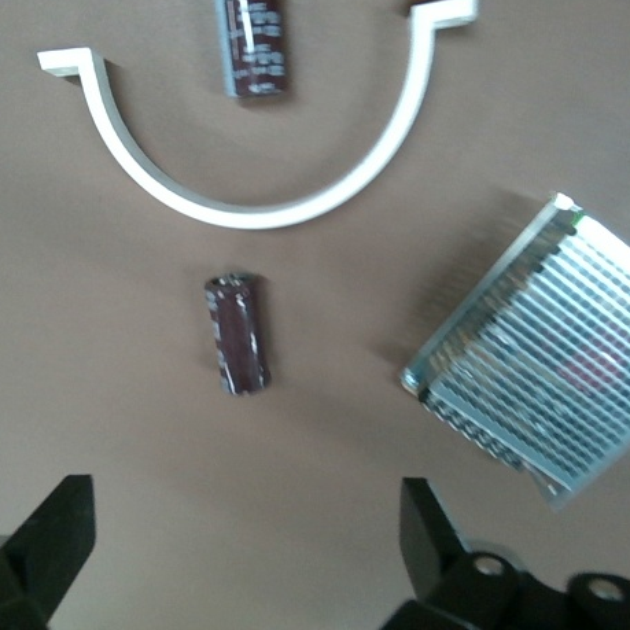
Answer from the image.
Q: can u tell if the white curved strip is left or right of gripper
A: right
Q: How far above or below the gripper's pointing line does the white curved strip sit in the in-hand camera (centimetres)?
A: 18.0 cm up
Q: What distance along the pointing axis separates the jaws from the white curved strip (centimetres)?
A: 7.9 cm
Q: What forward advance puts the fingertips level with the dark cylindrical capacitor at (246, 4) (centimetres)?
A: 8.1 cm
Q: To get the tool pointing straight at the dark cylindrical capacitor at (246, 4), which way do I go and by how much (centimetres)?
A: 0.4 cm left / 18.6 cm up
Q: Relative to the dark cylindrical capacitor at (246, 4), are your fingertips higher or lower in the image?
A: lower
